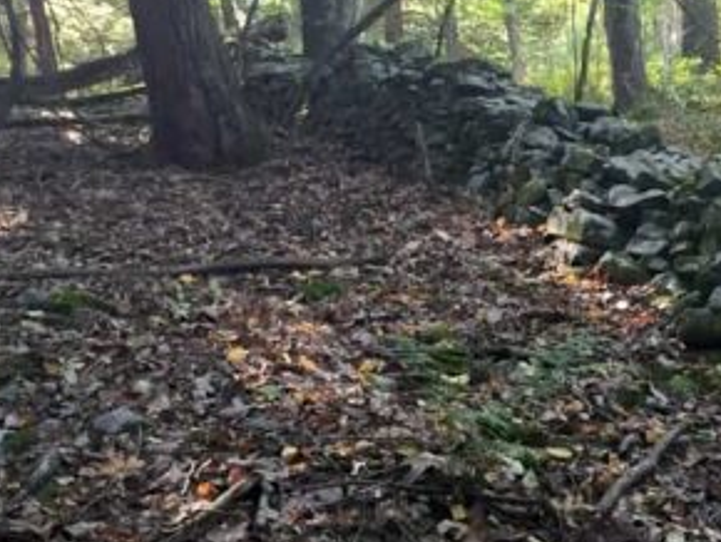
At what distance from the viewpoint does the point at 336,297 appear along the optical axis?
5.96m

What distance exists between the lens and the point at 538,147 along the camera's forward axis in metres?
8.18

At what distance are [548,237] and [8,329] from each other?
3.65 m

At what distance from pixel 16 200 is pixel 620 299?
4494 mm

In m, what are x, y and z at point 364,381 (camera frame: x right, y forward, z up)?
(0.02, 4.80, -0.48)

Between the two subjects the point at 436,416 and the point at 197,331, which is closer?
the point at 436,416

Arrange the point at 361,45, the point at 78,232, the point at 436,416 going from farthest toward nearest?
the point at 361,45 > the point at 78,232 > the point at 436,416

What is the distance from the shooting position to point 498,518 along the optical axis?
3.80m

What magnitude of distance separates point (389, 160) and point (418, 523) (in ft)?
20.7

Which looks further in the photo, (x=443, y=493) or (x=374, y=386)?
(x=374, y=386)

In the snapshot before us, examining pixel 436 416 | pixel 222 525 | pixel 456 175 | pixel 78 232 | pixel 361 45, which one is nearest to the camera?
pixel 222 525

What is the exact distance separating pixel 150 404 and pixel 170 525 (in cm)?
90

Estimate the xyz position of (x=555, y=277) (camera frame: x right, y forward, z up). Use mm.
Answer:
(1198, 6684, -38)

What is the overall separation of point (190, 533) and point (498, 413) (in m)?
1.44

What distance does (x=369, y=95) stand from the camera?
1033cm

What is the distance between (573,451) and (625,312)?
1845mm

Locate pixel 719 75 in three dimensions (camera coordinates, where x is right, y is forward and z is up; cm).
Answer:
(517, 1552, 281)

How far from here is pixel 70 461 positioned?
403 cm

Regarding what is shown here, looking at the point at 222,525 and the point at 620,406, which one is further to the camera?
the point at 620,406

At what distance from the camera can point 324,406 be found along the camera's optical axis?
4.46m

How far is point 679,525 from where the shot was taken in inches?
156

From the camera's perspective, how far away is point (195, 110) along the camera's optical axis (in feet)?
30.0

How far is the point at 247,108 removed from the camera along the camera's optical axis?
9.42 meters
